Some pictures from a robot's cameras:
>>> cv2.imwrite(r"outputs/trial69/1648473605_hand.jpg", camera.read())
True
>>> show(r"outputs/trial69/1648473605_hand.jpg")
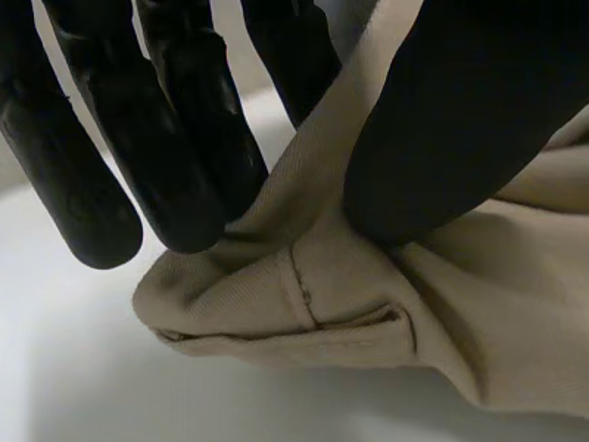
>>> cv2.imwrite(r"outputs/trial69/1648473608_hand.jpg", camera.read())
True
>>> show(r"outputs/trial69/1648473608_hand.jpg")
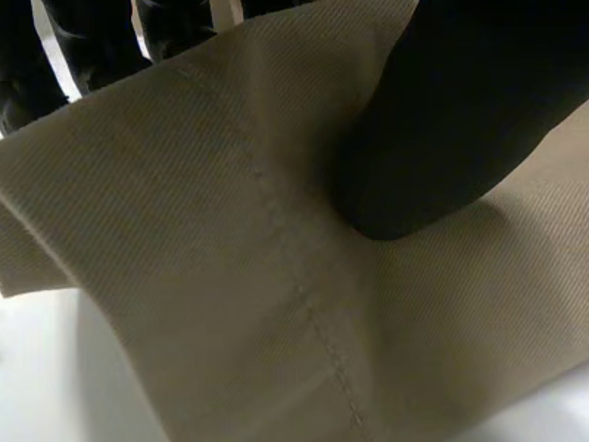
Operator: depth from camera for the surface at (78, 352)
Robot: I'd say 169 mm.
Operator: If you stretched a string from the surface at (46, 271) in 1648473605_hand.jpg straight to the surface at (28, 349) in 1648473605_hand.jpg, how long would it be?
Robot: About 77 mm.
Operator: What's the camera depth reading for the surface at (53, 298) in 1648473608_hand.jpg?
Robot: 197 mm or so.
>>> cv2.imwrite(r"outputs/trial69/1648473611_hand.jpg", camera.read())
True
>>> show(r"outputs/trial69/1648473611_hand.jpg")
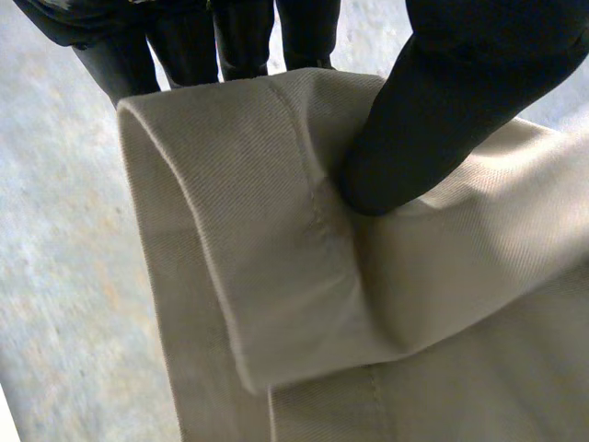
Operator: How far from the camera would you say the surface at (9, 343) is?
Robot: Somewhere near 666 mm.
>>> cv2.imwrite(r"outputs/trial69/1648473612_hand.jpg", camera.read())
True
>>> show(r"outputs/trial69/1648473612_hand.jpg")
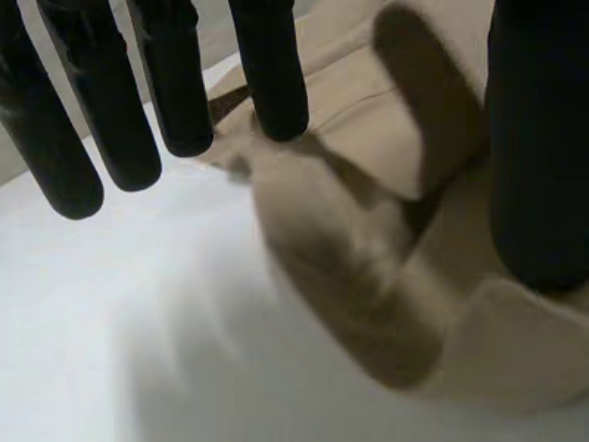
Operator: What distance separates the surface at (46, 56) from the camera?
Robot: The depth is 606 mm.
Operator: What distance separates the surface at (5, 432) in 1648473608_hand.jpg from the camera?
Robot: Looks like 151 mm.
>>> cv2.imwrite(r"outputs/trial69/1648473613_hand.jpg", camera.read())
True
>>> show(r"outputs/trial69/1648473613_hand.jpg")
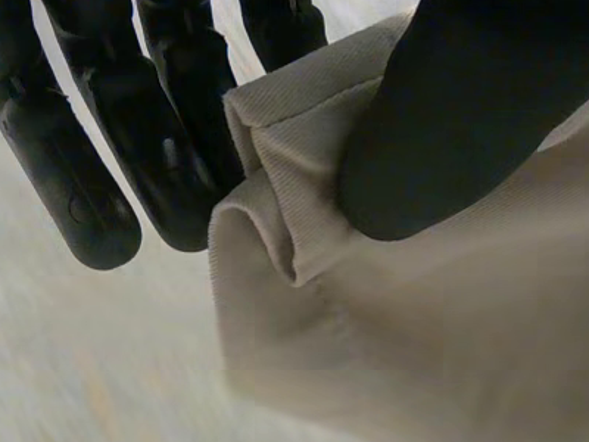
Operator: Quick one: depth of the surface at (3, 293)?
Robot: That's 647 mm.
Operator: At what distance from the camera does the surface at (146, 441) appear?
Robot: Roughly 578 mm from the viewpoint.
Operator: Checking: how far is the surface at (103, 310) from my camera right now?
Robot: The surface at (103, 310) sits about 637 mm away.
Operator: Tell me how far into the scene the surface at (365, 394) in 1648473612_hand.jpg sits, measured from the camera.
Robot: Roughly 153 mm.
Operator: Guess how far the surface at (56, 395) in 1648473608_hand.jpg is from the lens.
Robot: 157 mm or so.
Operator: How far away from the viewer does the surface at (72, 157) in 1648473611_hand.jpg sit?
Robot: It's roughly 763 mm from the lens.
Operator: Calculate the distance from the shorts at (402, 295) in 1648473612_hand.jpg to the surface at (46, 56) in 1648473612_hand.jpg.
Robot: Just about 555 mm.
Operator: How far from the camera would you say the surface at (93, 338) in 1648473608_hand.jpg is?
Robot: Around 173 mm.
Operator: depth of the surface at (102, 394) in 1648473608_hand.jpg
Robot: I'd say 152 mm.
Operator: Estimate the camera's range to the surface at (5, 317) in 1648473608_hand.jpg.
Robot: 195 mm, roughly.
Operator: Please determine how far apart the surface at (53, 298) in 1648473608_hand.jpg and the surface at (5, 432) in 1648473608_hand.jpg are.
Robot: It's about 56 mm.
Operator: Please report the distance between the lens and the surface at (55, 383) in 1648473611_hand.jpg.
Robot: Looks like 667 mm.
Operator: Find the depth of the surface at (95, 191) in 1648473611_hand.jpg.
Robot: Roughly 758 mm.
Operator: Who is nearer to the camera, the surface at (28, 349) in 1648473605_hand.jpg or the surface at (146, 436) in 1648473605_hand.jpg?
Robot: The surface at (146, 436) in 1648473605_hand.jpg is closer.
